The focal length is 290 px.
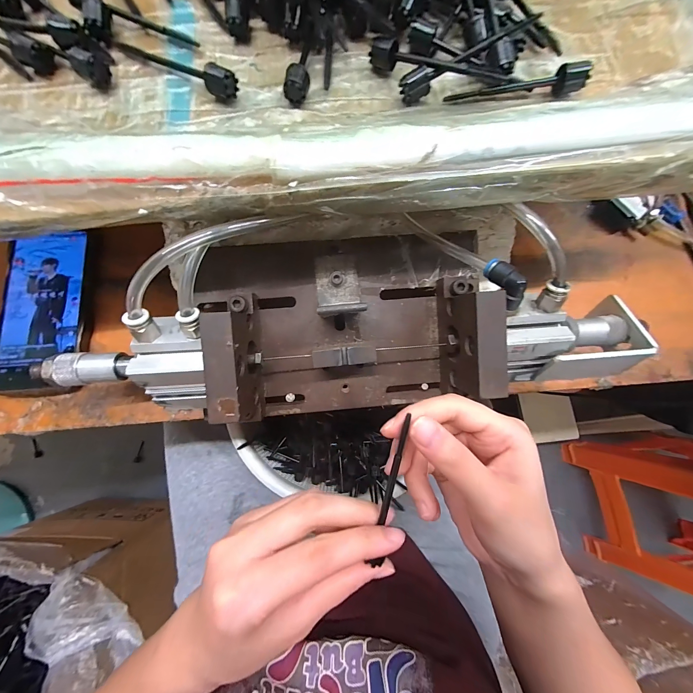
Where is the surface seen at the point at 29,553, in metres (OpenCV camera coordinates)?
(-0.517, 0.337, 0.475)

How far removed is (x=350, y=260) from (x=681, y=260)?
0.374 metres

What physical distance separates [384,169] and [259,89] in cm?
10.4

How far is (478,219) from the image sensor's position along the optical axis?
26.7 centimetres

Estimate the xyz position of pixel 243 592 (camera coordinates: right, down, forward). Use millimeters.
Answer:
(-46, 110, 130)

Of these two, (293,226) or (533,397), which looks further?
(533,397)

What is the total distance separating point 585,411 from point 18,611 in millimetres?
1410

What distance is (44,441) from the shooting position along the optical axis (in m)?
0.925

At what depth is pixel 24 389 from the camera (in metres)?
0.264

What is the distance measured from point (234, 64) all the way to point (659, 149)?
27.3 centimetres

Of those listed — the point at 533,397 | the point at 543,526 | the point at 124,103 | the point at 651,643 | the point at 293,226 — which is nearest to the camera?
the point at 543,526

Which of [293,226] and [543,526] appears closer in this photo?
[543,526]

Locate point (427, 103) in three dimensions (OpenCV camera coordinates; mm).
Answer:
(53, -159, 191)

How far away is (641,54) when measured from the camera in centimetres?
20.0

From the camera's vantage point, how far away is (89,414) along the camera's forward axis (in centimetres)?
27.2

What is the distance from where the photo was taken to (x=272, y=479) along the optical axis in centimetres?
43.0

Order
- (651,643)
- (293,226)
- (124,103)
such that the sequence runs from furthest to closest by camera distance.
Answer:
1. (651,643)
2. (293,226)
3. (124,103)

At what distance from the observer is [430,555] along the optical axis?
0.354m

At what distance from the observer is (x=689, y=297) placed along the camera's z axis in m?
0.314

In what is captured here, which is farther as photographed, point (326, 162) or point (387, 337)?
point (387, 337)

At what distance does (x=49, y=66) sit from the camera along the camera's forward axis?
0.595 ft

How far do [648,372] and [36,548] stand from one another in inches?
35.10

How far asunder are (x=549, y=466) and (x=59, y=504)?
1.603 meters
